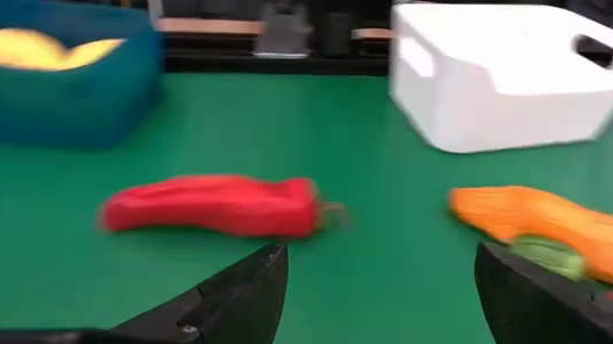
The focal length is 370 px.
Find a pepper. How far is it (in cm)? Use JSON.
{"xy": [212, 205], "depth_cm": 20.3}
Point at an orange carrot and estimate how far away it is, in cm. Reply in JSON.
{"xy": [565, 228], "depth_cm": 21.4}
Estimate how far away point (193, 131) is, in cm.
30.7
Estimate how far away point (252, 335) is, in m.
0.076
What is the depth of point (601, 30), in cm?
34.1
